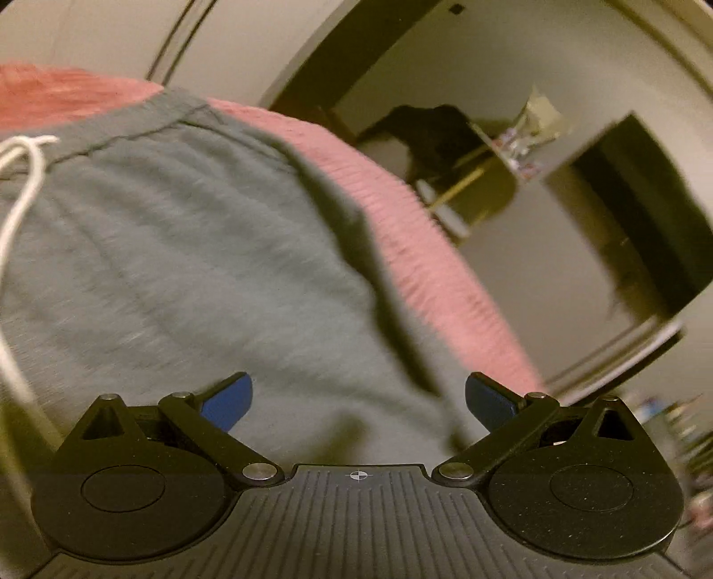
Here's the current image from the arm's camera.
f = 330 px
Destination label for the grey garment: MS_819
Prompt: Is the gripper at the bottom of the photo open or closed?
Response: Open

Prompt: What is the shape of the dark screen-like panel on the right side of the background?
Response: Roughly rectangular

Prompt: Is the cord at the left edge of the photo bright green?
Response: No, it is white.

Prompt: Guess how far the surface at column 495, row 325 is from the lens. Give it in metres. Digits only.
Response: 0.53

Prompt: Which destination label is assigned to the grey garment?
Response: The grey garment is assigned to the label MS_819.

